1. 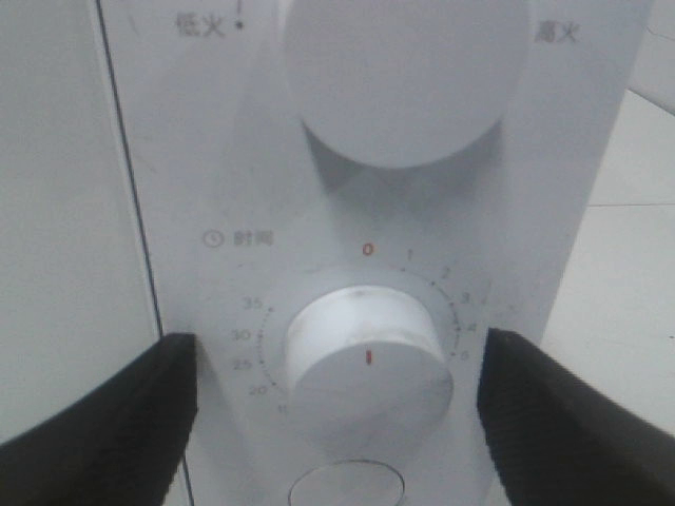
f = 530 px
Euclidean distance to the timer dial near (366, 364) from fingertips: 0.5 inches
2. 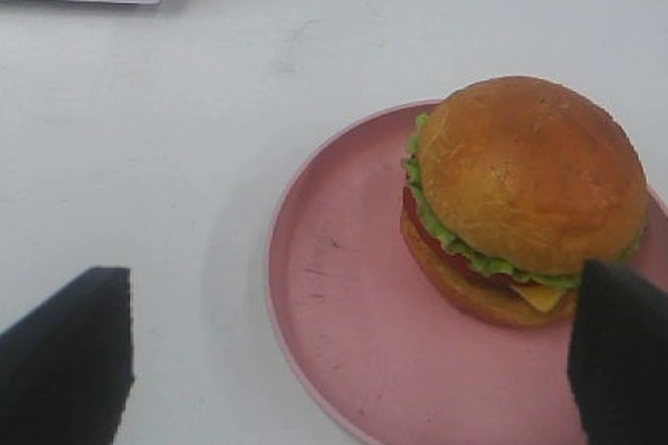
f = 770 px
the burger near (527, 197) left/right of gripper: right
